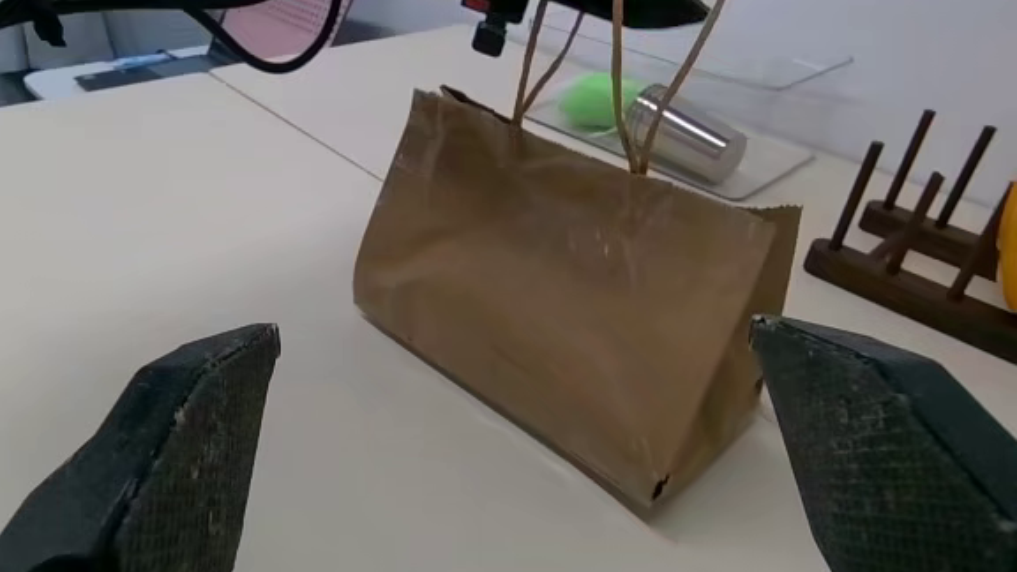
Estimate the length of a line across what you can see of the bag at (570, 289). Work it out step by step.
True size ≈ 12.4 cm
Edge pixels: (524, 427), (612, 166)
Size in pixels = sqrt((612 - 524)^2 + (427 - 166)^2) = 275 px
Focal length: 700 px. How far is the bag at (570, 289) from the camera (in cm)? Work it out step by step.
Distance = focal length * true size / size in pixels = 700 * 12.4 / 275 = 31.6 cm
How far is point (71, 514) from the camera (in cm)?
6.0
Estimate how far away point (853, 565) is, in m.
0.078
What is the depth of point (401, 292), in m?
0.358
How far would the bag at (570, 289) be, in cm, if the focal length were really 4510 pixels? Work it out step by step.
Distance = focal length * true size / size in pixels = 4510 * 12.4 / 275 = 203.4 cm
